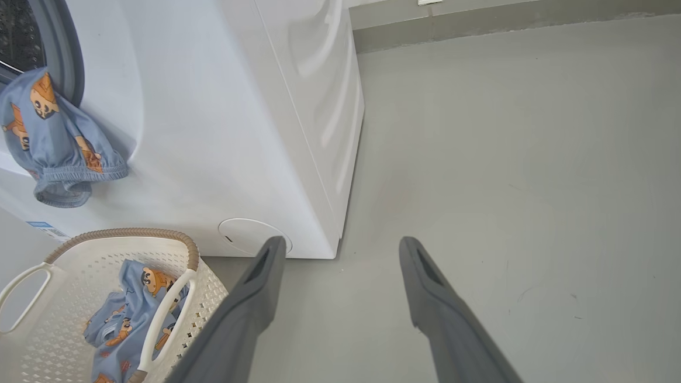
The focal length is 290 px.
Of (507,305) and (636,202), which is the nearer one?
(507,305)

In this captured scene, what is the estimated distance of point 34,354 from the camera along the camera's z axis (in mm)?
366

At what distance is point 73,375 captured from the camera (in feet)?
1.310

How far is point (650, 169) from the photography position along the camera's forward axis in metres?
0.443

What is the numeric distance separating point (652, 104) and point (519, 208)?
14.47 inches

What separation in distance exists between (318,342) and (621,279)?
0.391 m

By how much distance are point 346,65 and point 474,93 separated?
0.321 m

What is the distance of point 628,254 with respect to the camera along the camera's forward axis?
0.371 metres

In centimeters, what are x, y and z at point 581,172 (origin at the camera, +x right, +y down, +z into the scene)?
(38.8, -3.1, 46.9)

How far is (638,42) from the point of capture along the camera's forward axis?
65.5 cm

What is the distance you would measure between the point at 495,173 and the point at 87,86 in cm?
56.8

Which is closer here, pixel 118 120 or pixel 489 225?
pixel 118 120

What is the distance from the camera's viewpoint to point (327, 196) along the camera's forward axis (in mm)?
391

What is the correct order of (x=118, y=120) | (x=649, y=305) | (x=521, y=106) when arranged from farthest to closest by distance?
(x=521, y=106), (x=649, y=305), (x=118, y=120)

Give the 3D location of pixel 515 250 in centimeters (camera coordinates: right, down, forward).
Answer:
(24.5, 8.3, 40.8)

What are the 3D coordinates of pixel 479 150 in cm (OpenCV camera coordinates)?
(25.7, -7.6, 54.8)

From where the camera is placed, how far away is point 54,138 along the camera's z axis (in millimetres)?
275

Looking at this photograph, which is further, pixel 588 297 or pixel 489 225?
pixel 489 225

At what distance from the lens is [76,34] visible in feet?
0.738

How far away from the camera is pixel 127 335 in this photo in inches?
14.26

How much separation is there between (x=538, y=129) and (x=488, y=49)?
331mm

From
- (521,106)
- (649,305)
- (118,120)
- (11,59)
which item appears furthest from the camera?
(521,106)

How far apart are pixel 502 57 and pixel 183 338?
0.869m
